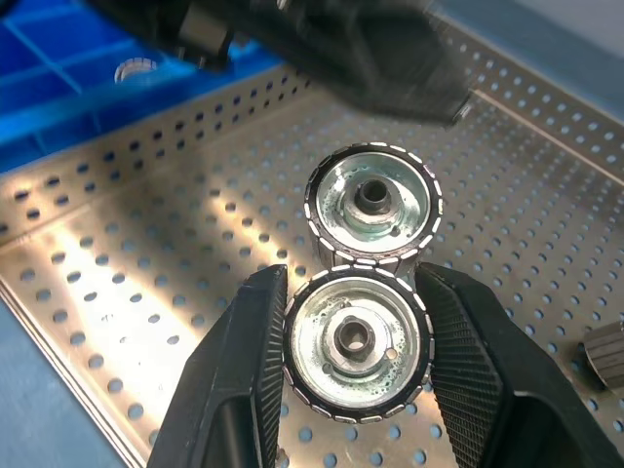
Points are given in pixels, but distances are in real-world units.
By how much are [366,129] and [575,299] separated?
0.215 m

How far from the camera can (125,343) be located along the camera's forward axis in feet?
0.649

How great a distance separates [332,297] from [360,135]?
262 mm

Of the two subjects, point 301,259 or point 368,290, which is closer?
point 368,290

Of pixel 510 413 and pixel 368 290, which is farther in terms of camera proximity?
pixel 368 290

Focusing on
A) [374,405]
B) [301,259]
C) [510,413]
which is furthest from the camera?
[301,259]

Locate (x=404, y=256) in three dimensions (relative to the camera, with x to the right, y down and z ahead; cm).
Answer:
(2.7, 0.7, 10.7)

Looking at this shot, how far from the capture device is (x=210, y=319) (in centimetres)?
21.7

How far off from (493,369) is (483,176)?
0.314 metres

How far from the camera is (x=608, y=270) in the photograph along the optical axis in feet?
1.008

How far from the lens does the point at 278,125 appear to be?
0.316m

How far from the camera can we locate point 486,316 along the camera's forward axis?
74mm

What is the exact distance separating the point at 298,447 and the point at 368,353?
126 millimetres

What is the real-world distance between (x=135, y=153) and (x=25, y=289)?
10.0 centimetres

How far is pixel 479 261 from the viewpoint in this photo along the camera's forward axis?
0.282m

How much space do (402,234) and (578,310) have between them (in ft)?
0.805

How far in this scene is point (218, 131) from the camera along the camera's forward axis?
285 millimetres

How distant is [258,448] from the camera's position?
64mm

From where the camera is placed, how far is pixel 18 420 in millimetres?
176

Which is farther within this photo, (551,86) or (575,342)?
(551,86)

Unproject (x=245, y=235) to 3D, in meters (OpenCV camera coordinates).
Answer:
(-0.040, 0.003, 0.250)

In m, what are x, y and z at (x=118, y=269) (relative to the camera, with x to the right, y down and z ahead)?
(-0.108, 0.022, 0.219)

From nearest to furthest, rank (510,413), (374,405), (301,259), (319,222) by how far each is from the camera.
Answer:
(510,413) < (374,405) < (319,222) < (301,259)
